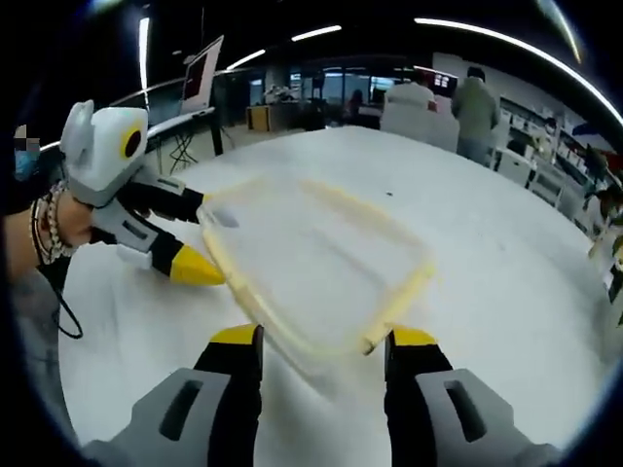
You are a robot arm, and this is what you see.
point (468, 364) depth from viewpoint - 11 centimetres
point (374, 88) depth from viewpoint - 353 centimetres
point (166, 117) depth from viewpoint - 329 centimetres
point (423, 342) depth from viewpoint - 8 centimetres
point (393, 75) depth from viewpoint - 324 centimetres
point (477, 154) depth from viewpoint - 157 centimetres
